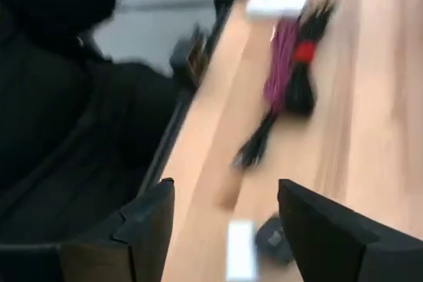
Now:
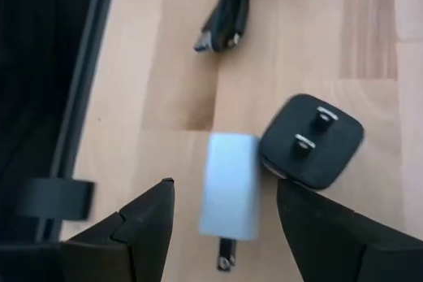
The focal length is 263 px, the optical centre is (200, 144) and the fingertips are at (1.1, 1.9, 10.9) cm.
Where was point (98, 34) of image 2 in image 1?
[177, 129]
